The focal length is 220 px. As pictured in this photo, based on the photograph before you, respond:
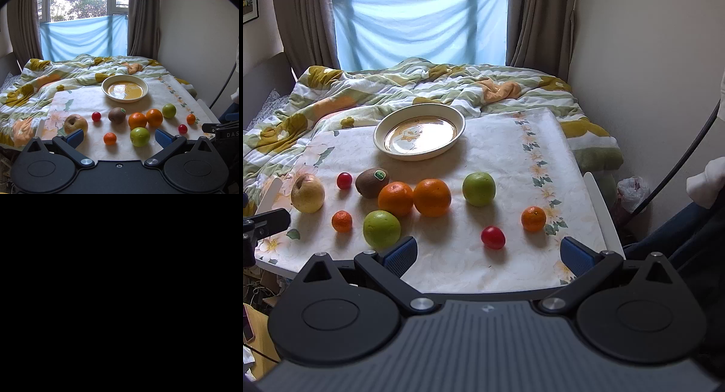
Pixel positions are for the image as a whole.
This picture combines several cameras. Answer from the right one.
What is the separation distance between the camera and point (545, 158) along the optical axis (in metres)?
0.434

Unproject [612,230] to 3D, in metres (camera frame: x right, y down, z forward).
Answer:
(0.183, 0.065, 0.285)

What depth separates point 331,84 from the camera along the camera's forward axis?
0.874 metres

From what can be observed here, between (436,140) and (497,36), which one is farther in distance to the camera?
(497,36)

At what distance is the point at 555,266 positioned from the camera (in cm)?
28.2

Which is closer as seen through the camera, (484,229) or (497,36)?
(484,229)

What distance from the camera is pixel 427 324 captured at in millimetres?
48

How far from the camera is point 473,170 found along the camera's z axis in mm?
403

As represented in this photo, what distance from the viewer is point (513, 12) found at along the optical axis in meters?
1.115

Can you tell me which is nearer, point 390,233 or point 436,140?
point 390,233

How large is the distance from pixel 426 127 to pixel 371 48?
139.8 centimetres

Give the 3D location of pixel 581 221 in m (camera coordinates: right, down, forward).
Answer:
(0.148, 0.057, 0.327)

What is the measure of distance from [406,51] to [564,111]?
47.73 inches

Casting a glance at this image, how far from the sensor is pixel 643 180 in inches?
28.79

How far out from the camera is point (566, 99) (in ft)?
3.143

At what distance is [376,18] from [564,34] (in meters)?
1.302

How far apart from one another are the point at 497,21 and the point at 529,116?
1.227 meters

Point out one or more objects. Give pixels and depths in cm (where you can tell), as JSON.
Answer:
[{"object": "tomato", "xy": [492, 237], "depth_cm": 29.1}, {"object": "empty cream bowl", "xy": [419, 135], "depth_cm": 46.0}, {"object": "sleeve", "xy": [707, 184]}]
